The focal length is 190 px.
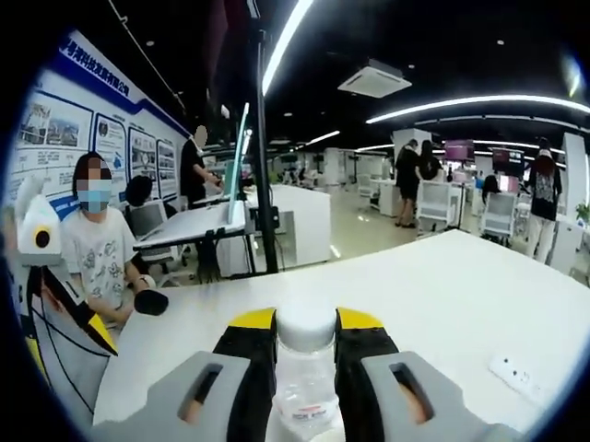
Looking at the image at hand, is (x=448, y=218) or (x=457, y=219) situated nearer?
(x=448, y=218)

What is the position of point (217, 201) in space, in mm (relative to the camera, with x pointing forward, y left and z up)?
(1296, 625, 170)

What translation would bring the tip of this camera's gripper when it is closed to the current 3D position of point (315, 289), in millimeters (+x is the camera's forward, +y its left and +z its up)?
(278, -14, -86)

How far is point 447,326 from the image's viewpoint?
23.7 cm

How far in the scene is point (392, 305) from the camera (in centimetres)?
32.7

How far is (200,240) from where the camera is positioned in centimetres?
35.4

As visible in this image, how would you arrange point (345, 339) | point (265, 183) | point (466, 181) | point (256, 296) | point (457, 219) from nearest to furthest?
point (345, 339)
point (256, 296)
point (265, 183)
point (466, 181)
point (457, 219)

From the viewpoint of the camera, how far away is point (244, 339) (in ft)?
0.226

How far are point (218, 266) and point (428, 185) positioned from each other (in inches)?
107.67

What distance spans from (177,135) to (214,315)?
482.1cm

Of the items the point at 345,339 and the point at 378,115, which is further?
the point at 378,115

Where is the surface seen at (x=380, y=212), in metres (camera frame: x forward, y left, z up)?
(4.185, -1.735, 0.286)

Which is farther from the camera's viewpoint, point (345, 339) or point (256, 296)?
point (256, 296)

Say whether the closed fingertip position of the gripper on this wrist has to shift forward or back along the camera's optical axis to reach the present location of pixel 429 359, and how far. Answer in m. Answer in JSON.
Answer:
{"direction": "forward", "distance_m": 0.058}

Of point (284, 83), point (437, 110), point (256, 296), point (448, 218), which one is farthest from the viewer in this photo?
point (437, 110)

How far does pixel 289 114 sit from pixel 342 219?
3.072 meters

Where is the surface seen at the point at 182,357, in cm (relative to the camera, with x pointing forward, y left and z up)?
(20.3, 18.9, -20.7)

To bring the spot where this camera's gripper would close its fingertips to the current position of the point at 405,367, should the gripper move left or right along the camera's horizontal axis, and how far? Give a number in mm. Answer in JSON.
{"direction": "right", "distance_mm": 25}

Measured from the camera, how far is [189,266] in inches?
70.48

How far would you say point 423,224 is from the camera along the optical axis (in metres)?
2.470

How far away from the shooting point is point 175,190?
3.568 m

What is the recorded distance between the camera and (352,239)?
281.4 centimetres

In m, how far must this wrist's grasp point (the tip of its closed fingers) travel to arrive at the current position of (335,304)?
0.249

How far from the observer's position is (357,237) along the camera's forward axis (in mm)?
2905

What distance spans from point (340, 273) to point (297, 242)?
5.083ft

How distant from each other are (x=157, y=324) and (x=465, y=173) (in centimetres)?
362.8

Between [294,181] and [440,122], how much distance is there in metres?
4.603
